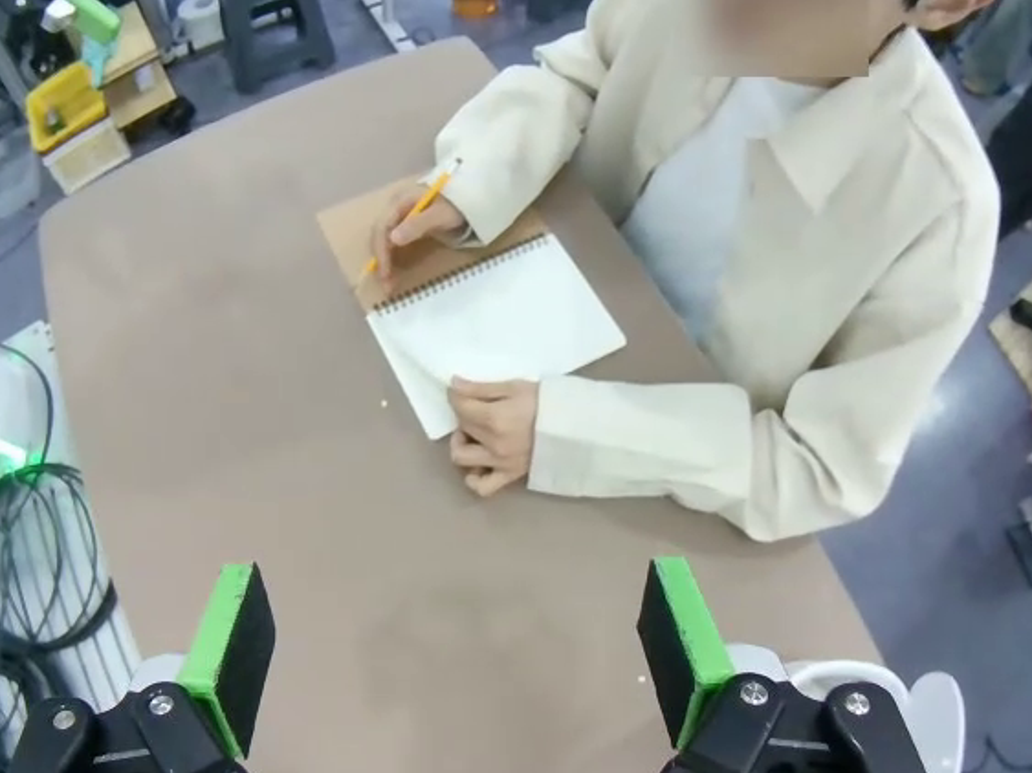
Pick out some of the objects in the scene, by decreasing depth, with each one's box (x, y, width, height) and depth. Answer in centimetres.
1. yellow plastic container: [26, 62, 82, 94]; 155.3 cm
2. white spiral notebook: [367, 234, 258, 206]; 63.1 cm

